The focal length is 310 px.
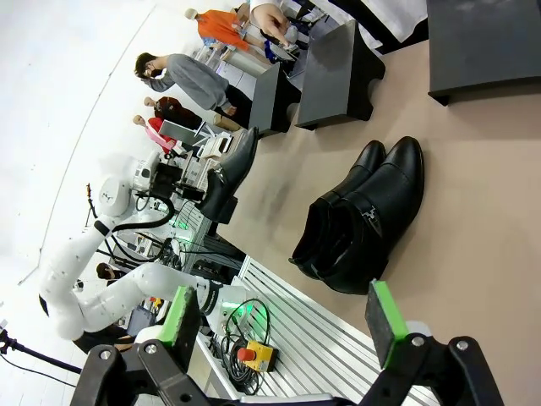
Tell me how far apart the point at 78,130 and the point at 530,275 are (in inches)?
201.71

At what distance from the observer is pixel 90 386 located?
0.236 feet

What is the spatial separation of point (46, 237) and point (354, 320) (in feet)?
15.931

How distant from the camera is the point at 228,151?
214.3 centimetres

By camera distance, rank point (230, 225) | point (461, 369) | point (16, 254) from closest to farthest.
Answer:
1. point (461, 369)
2. point (230, 225)
3. point (16, 254)

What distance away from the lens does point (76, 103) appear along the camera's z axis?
12.786 feet

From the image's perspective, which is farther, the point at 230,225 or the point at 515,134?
the point at 230,225

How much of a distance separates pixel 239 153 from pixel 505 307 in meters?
0.660

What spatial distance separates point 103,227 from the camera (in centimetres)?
75.4

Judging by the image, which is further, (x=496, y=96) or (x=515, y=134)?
(x=496, y=96)

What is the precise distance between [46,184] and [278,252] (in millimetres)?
4597

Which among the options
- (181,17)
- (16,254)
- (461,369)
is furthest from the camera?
(181,17)

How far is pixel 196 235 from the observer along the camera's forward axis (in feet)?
6.673

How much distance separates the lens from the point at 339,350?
62.8cm

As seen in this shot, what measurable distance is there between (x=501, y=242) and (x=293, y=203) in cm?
53.2

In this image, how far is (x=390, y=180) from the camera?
44.6 cm

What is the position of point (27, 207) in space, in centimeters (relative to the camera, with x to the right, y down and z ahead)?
(-370.4, -2.3, 360.2)

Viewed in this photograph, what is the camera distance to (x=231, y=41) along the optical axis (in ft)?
11.750

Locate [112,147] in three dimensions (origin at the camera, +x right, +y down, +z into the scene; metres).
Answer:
(-2.492, -0.968, 4.309)

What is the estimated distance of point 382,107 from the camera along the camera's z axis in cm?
60.5

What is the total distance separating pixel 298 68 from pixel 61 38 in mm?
3858

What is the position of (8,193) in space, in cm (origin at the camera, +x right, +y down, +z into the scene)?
(-401.3, -24.2, 341.6)

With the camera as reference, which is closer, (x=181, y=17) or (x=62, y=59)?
(x=62, y=59)
